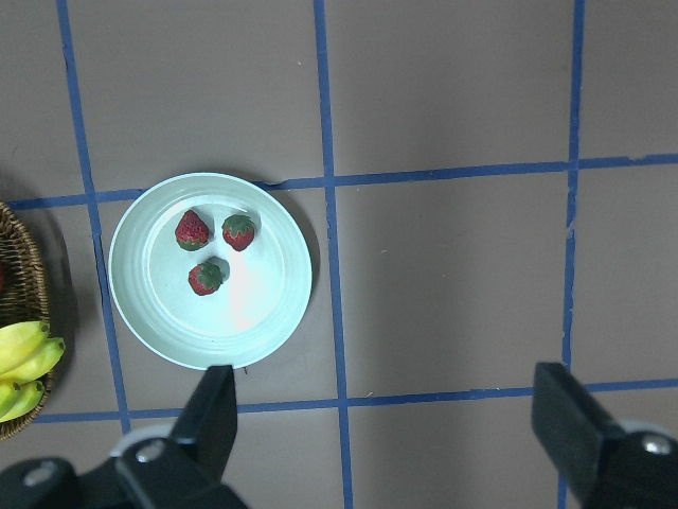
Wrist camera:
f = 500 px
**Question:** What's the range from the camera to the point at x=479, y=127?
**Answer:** 47.7 centimeters.

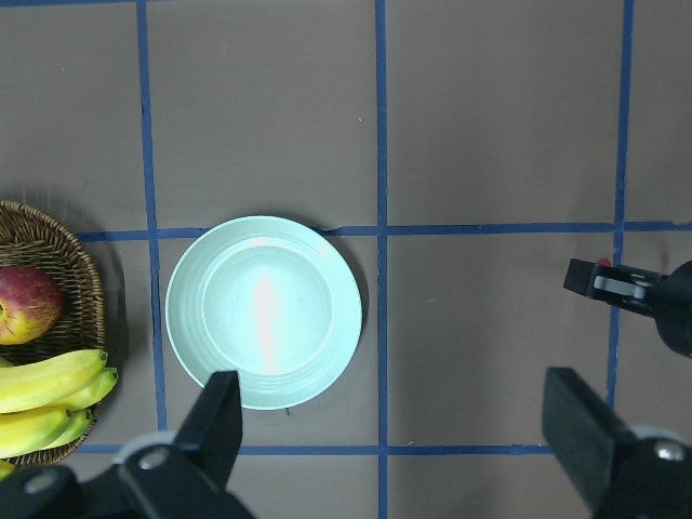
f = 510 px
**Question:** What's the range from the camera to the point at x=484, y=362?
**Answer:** 52.9 centimeters.

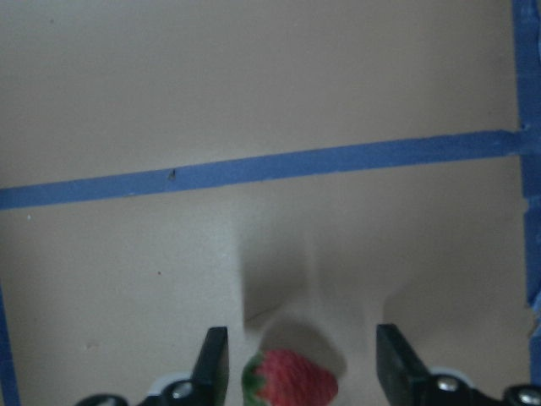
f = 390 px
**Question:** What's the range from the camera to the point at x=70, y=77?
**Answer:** 17.0 centimeters.

